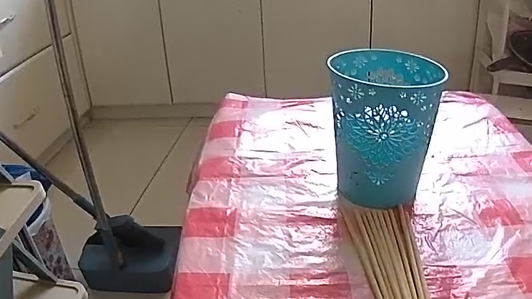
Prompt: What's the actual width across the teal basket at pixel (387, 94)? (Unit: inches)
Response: About 4.5 in.

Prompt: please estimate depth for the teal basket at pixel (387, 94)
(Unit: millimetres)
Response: About 440 mm.

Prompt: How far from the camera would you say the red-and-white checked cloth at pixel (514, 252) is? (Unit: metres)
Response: About 0.450 m.

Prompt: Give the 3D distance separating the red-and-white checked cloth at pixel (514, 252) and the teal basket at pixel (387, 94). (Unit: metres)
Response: About 0.231 m.

